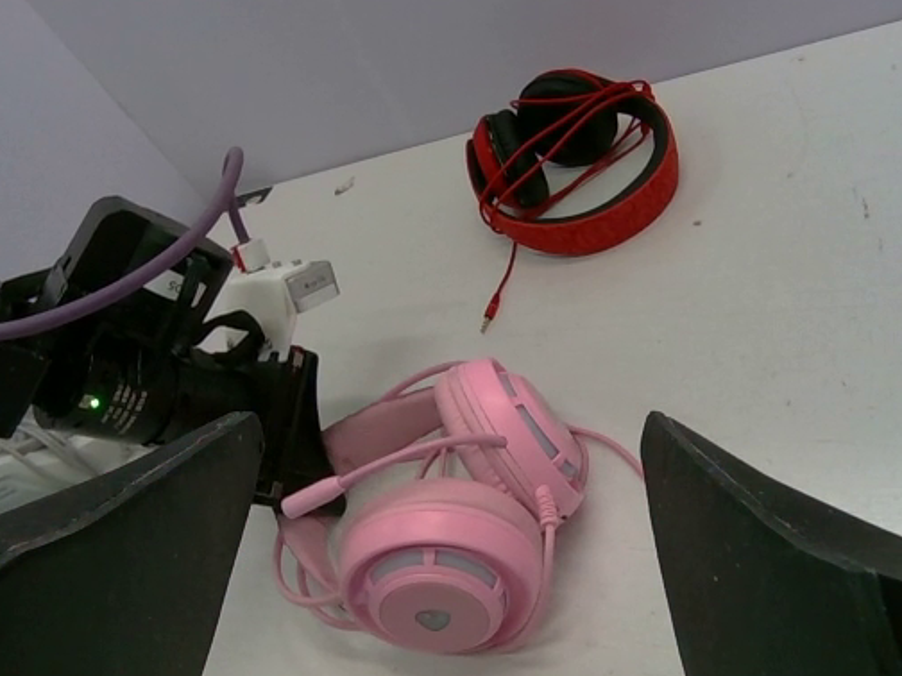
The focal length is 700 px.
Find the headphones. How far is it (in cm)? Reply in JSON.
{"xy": [439, 567], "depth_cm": 32.4}
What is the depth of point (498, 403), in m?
0.361
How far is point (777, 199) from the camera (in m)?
0.499
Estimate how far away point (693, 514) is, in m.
0.117
